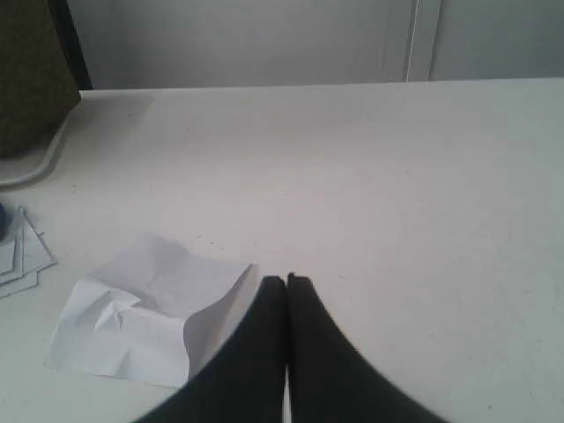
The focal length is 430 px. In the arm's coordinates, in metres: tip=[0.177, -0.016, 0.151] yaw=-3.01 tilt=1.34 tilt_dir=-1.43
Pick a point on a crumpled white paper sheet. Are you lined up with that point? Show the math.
Crumpled white paper sheet: pixel (141, 313)
Spot straight below the gripper: below the image
Error right in the image ≈ -0.096 m
Error up in the image ≈ 0.119 m
Image right, in the arm's axes = (cos(yaw), sin(yaw)) = (cos(-3.01), sin(-3.01)) = (-0.991, -0.131)
Image up, in the arm's axes = (-sin(yaw), cos(yaw)) = (0.131, -0.991)
Move = error right * image right + error up * image up = -0.096 * (-0.991, -0.131) + 0.119 * (0.131, -0.991) = (0.111, -0.105) m
Goal = tip + move = (0.177, -0.016) + (0.111, -0.105) = (0.288, -0.121) m
Distance to move = sqrt(0.111^2 + (-0.105)^2) = 0.153 m
Lined up (within 0.02 m)? 0.153 >= 0.02, so no
